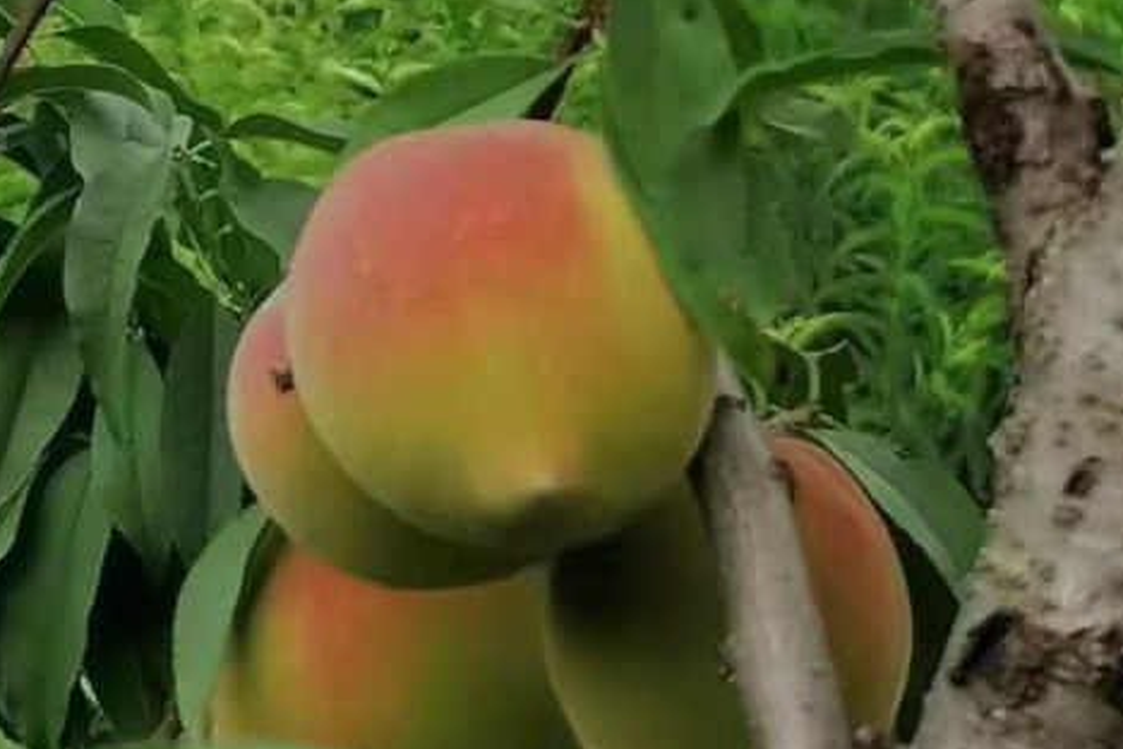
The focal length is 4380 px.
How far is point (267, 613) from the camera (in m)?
0.97
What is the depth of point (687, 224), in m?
0.84
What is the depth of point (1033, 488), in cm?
75.1
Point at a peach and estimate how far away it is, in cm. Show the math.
Pixel: (495, 337)
Endpoints: (368, 147), (625, 522)
Span in the image = sqrt((625 - 368)^2 + (522 - 147)^2) = 455 px
Actual span: about 8.8 cm
Depth = focal length * actual span / span in the image = 4380 * 8.8 / 455 = 84.7 cm
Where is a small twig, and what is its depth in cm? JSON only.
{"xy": [781, 675], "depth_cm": 79.6}
